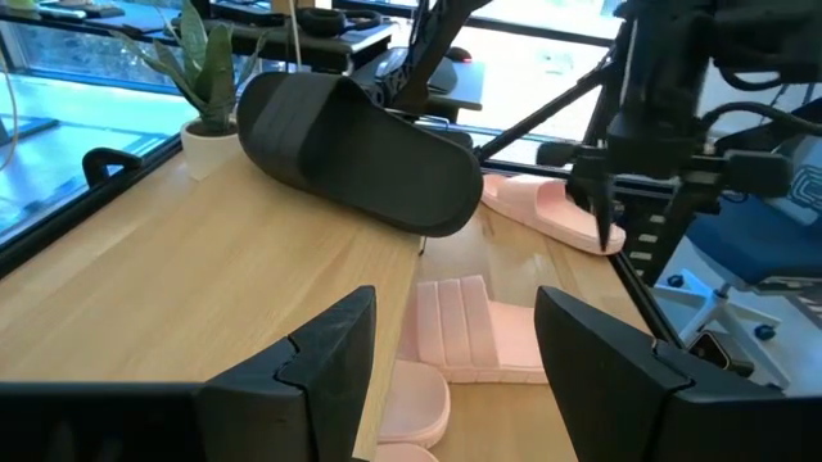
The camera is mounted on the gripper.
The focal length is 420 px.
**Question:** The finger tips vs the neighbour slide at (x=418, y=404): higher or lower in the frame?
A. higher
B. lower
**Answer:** A. higher

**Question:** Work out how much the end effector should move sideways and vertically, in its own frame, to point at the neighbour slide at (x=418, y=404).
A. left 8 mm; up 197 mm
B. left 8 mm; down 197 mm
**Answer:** B. left 8 mm; down 197 mm

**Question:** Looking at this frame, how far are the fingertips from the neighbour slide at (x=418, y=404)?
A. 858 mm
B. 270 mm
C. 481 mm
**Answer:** B. 270 mm

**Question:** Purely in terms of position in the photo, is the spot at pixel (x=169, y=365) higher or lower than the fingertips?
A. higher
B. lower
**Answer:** B. lower

